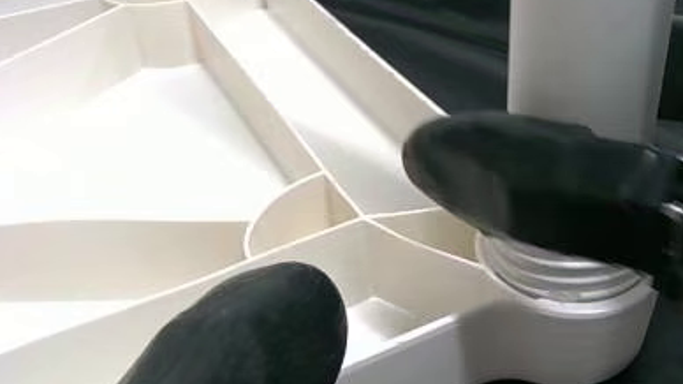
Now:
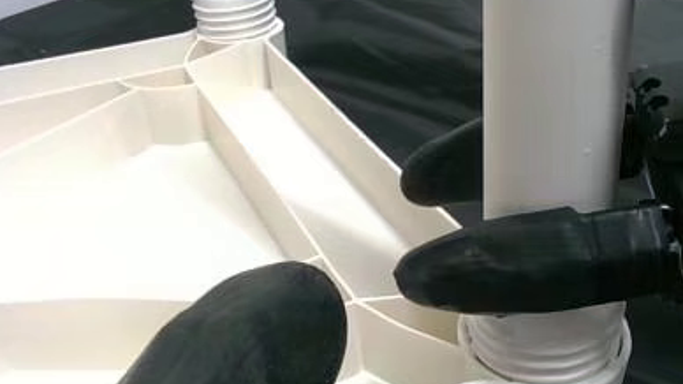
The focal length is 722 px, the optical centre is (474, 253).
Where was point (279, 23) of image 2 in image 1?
out of view
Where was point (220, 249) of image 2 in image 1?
[216, 171]
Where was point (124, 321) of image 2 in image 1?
[114, 245]
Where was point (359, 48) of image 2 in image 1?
out of view
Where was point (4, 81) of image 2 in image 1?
out of view
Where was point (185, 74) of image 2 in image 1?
out of view
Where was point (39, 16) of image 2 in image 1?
out of view
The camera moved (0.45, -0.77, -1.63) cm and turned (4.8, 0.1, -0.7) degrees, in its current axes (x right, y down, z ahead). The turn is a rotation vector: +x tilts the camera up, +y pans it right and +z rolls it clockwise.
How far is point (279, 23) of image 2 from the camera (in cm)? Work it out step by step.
In image 1: out of view, so can't triangulate
Depth ≈ 42.1 cm
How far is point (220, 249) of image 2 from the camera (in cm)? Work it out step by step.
In image 1: (216, 171)
Lens distortion: small
Without the rotation = (216, 171) rotated by (-4.8, -0.1, 0.7) degrees = (217, 229)
Parallax in y = 229 − 249 = -20 px
Pixels from centre = 229 − 253 = -24 px
Depth = (focal length × move down − pixels from centre × move ahead) ÷ parallax = (722 × (-0.77) − (-24) × (-1.63)) ÷ (-20) = (-555.94 − 39.12) ÷ (-20) = -595.06 ÷ (-20) = 29.8 cm
